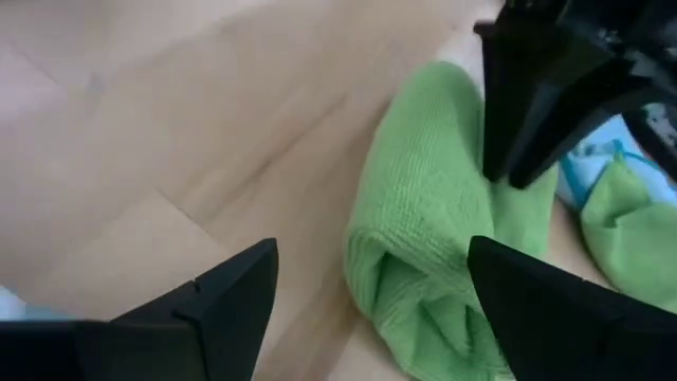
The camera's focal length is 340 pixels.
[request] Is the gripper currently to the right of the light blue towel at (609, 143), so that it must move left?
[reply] no
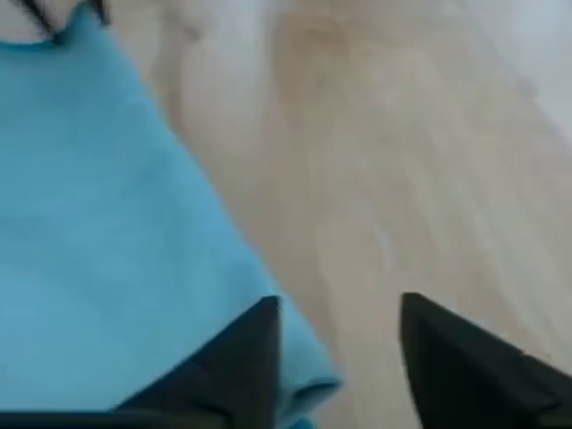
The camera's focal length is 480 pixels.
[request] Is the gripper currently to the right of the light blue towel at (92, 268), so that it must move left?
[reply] yes
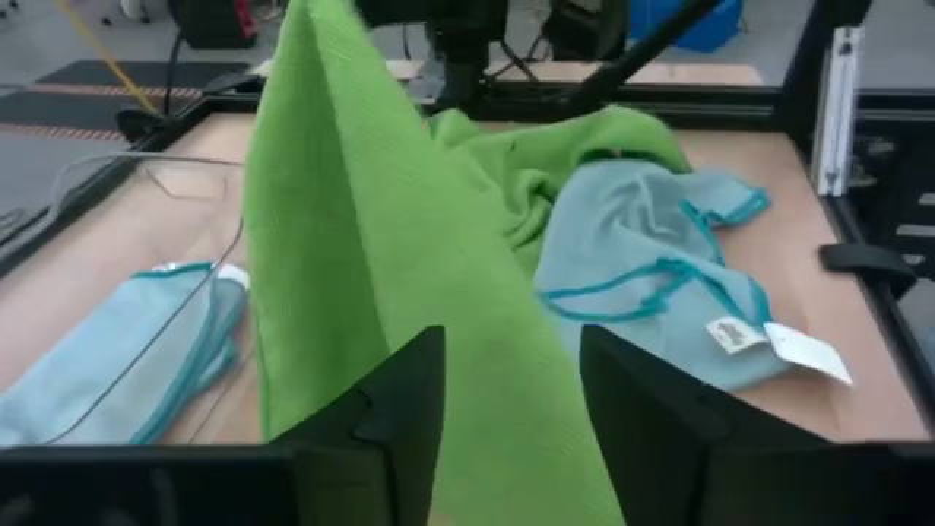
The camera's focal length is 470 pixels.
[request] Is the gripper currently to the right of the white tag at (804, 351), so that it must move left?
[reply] no
